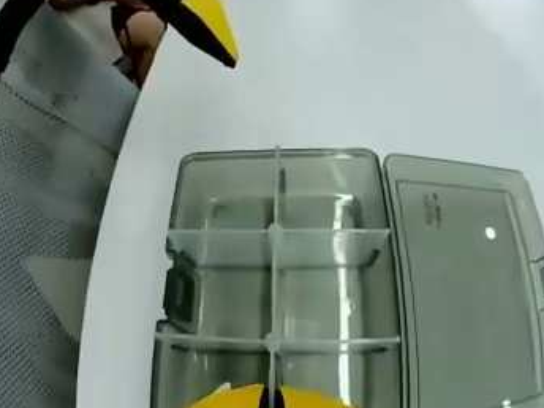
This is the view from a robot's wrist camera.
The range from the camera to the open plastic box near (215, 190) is 0.222m.
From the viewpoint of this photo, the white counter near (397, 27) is 0.340m away.
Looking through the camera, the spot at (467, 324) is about 0.155m away.
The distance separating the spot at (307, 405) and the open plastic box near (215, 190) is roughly 0.159m.
